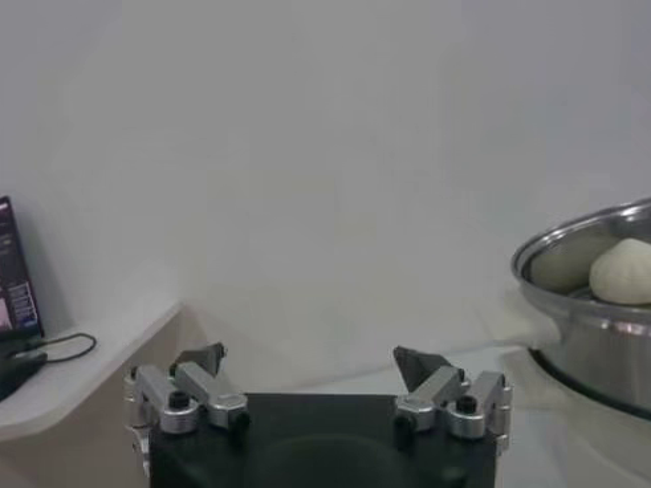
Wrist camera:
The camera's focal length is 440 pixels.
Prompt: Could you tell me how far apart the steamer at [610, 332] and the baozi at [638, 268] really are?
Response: 6.6 in

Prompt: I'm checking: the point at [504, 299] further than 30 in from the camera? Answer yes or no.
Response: no

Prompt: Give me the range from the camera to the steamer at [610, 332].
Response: 11.3 in

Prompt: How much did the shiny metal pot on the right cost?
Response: Can't tell from the photo.

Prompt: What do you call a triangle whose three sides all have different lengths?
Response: It is called a scalene triangle.

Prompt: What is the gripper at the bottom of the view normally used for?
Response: Grasping and holding objects.

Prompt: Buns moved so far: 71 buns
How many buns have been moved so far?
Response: 71 buns.

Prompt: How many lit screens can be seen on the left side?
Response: There is one lit screen on the left.

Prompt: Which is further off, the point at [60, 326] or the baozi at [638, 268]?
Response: the point at [60, 326]

